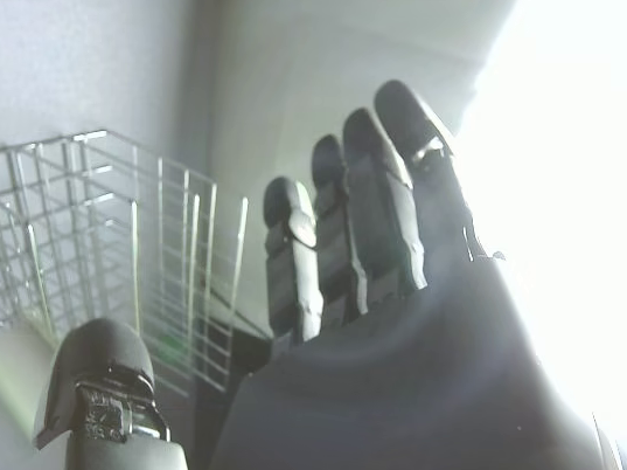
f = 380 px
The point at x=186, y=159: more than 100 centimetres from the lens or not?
nope

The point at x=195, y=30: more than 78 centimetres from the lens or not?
nope

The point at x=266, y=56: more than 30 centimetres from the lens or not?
yep

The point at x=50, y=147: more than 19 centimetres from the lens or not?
yep

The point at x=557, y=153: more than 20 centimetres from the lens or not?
yep

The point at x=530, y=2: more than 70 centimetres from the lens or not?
nope

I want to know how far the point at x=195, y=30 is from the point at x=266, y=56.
about 6.9 centimetres

